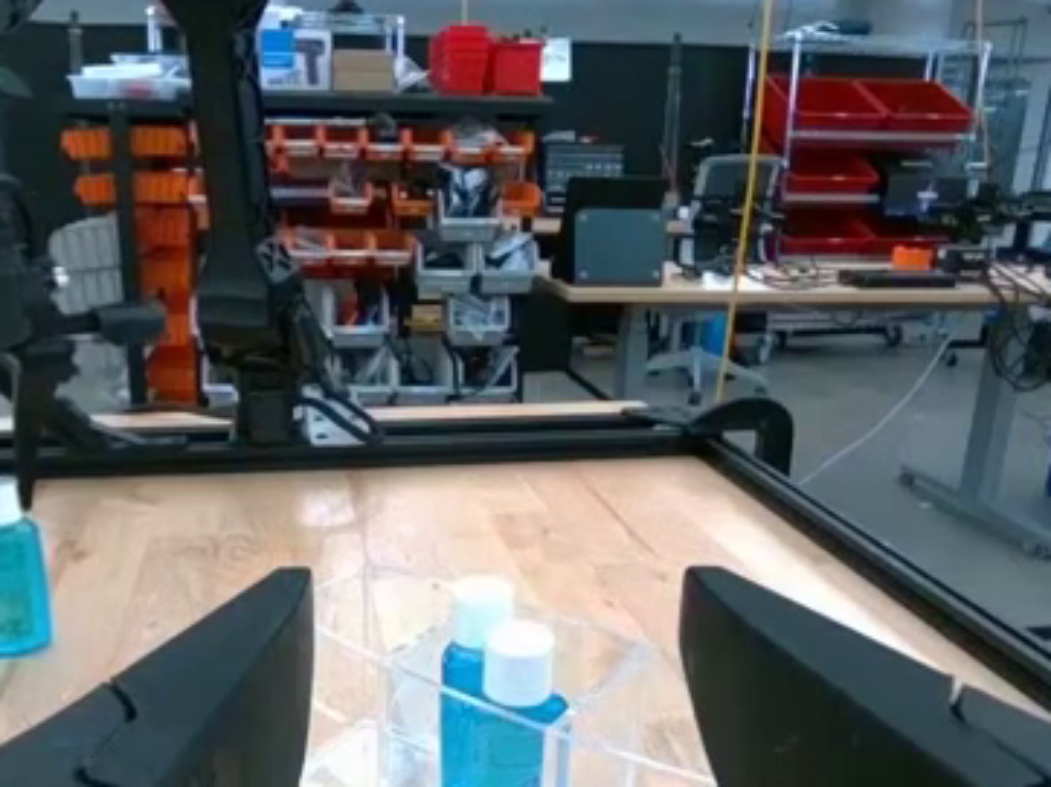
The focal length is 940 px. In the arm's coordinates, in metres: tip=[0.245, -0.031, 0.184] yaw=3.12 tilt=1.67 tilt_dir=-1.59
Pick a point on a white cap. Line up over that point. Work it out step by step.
White cap: at (515, 666)
Spot straight below the gripper: below the picture
Error right in the picture ≈ 0.025 m
Error up in the picture ≈ 0.173 m
Picture right, in the arm's axes = (cos(yaw), sin(yaw)) = (cos(3.12), sin(3.12)) = (-1.000, 0.022)
Picture up, in the arm's axes = (-sin(yaw), cos(yaw)) = (-0.022, -1.000)
Move = error right × picture right + error up × picture up = 0.025 × (-1.000, 0.022) + 0.173 × (-0.022, -1.000) = (-0.029, -0.172) m
New position = tip + move = (0.245, -0.031) + (-0.029, -0.172) = (0.216, -0.203) m
Distance to move = √((-0.029)² + (-0.172)²) = 0.174 m
Lined up already (within 0.02 m)? 0.174 ≥ 0.02, so no
